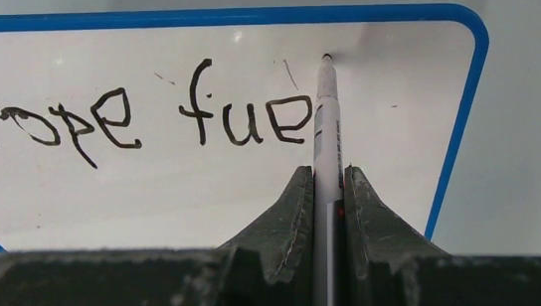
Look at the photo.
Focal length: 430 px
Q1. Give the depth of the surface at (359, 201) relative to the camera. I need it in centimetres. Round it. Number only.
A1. 11

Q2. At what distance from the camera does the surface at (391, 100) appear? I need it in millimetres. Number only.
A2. 199

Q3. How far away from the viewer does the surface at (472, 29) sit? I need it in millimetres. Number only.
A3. 166

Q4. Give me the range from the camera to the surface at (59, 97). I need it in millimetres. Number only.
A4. 213

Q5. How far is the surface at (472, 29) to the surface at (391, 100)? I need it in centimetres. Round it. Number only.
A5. 5

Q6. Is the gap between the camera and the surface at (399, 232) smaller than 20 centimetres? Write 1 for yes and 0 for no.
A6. 1

